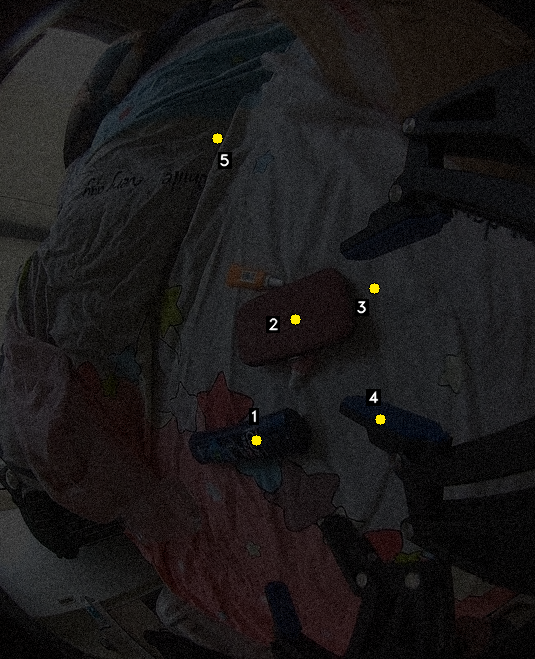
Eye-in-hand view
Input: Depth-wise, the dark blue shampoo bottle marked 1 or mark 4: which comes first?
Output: mark 4
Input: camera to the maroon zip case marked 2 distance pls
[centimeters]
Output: roughly 19.5 cm
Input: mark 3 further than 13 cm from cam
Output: yep
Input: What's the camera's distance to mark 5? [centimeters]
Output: roughly 26.8 cm
